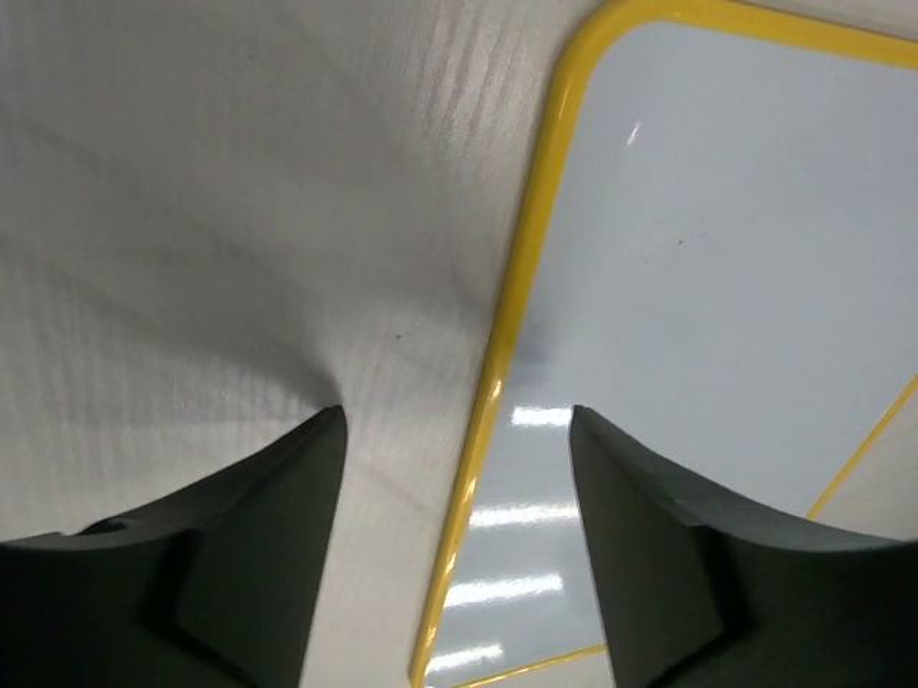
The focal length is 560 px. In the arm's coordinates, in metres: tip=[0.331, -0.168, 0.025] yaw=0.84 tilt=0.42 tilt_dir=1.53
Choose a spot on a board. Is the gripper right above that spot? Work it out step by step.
Board: at (717, 244)
Going straight down, the gripper lands at: (439, 383)
Error right in the image ≈ 0.084 m
Error up in the image ≈ 0.032 m
Image right, in the arm's axes = (cos(yaw), sin(yaw)) = (cos(0.84), sin(0.84)) = (0.667, 0.745)
Image up, in the arm's axes = (-sin(yaw), cos(yaw)) = (-0.745, 0.667)
Move = error right × image right + error up × image up = 0.084 × (0.667, 0.745) + 0.032 × (-0.745, 0.667) = (0.032, 0.084) m
New position = tip + move = (0.331, -0.168) + (0.032, 0.084) = (0.363, -0.084) m
Distance to move = √(0.032² + 0.084²) = 0.090 m
Lined up (within 0.02 m)? 0.090 ≥ 0.02, so no
